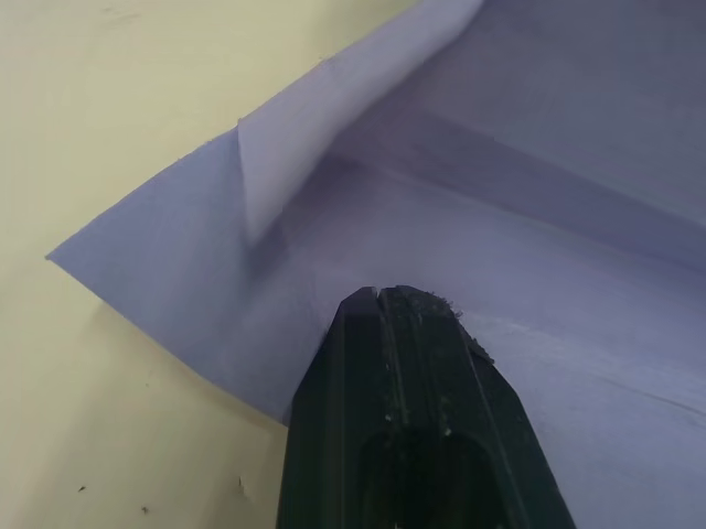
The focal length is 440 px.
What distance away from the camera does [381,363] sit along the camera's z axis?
0.06 meters

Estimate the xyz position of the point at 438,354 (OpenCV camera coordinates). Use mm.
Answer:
(13, 14, 65)

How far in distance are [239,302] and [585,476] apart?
78 mm

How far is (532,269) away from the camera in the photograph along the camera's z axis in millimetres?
110

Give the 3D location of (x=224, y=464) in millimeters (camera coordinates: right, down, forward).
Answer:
(-24, 37, 80)

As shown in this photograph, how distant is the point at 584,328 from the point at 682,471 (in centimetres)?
3.4

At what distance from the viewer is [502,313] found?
0.338 ft

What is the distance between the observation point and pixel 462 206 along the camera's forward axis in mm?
115

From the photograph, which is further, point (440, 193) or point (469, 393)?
point (440, 193)

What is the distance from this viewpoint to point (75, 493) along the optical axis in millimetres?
79

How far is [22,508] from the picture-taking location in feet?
0.26

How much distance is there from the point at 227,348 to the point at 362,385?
0.03 meters

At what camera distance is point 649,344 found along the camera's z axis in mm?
102

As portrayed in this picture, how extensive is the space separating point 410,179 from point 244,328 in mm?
59

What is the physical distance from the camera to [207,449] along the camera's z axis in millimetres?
81

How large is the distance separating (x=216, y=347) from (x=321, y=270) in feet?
0.09

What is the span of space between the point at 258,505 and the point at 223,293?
3.9 centimetres

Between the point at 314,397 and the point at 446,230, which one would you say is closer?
the point at 314,397

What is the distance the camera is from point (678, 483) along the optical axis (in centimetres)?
8.7

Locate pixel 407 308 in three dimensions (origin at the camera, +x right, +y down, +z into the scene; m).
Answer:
(0.009, 0.008, 0.074)

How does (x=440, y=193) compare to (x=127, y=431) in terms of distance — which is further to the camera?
(x=440, y=193)
